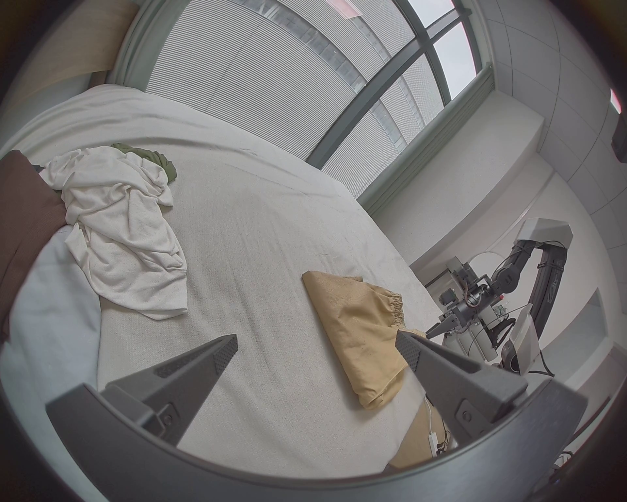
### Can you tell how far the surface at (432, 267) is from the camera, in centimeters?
That's 209.3 centimeters.

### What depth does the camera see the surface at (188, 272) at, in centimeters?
That's 19.4 centimeters.

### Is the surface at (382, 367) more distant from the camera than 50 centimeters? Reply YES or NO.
NO

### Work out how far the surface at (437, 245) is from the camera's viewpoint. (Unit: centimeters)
168.6 centimeters, roughly.

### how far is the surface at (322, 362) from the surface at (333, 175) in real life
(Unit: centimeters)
I'd say 157.2 centimeters.

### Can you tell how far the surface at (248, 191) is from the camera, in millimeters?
It's 412 millimeters away.

